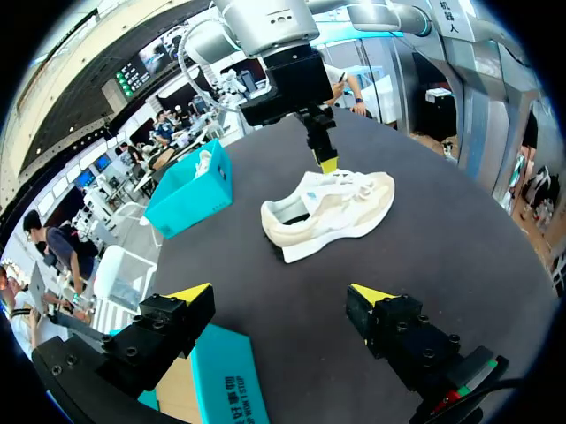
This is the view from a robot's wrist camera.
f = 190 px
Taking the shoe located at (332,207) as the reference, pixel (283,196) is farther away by 0.21 m.
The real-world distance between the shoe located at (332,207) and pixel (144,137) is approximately 6.61 m.
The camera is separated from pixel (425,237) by 0.28 m.
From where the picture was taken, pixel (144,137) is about 4.45 m away.
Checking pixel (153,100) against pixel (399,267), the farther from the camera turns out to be pixel (153,100).
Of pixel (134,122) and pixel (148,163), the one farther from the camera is pixel (134,122).
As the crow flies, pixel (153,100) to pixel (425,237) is 7.14 m.
